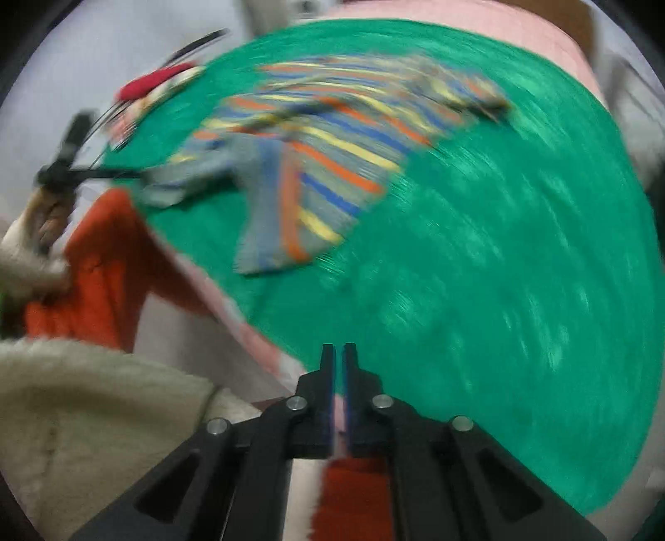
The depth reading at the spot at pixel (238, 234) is 18.8 centimetres.
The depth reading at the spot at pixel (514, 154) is 17.4 centimetres.
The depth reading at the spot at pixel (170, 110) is 37.9 centimetres.
